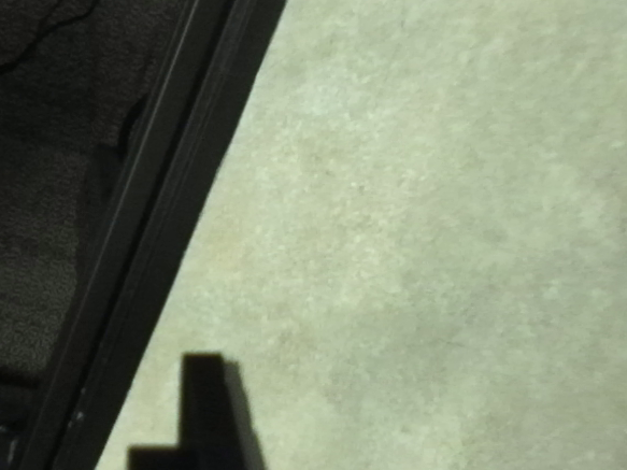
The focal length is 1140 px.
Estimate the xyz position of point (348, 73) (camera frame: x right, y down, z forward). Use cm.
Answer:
(0.7, -3.7, 28.3)

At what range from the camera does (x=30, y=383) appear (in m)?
1.258

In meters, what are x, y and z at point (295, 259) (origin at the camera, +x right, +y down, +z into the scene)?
(-0.005, 0.006, 0.296)

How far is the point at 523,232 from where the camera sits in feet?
1.004

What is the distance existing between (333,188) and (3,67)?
91.9 centimetres

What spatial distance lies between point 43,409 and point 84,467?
0.065ft

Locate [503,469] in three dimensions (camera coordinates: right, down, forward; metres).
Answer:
(0.051, 0.065, 0.329)

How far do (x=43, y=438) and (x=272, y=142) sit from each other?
10.0cm

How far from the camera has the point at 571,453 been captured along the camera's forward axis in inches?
13.06

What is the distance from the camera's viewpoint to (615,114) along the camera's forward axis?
0.985 feet

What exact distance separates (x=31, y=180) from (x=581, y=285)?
3.101 ft

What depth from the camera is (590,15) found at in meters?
0.291

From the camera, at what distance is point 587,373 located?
324 millimetres

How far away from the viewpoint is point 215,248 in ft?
0.953

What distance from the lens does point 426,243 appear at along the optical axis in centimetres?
30.2

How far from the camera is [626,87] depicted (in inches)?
11.75
